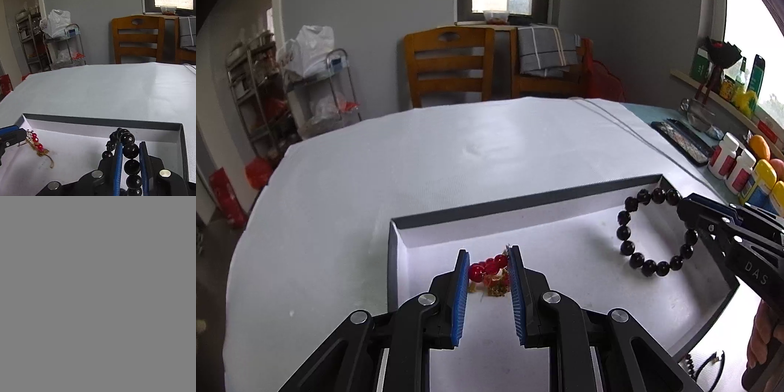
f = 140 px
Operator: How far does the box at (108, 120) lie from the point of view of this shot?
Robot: 0.202m
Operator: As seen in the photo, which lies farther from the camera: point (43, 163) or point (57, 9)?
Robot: Point (57, 9)
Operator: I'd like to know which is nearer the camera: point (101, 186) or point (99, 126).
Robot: Point (101, 186)
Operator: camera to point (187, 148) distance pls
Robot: 0.168m
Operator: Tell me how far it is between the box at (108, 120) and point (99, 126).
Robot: 0.020m
